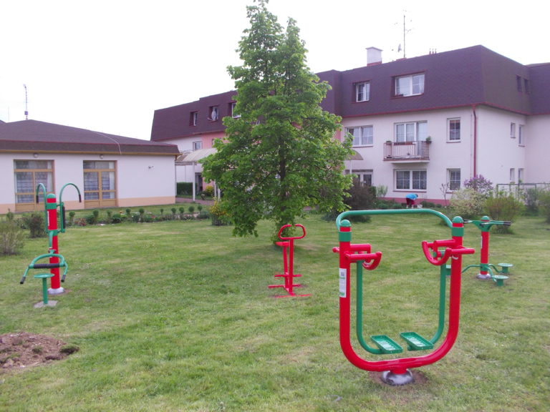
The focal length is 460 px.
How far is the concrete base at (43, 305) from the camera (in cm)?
669.0
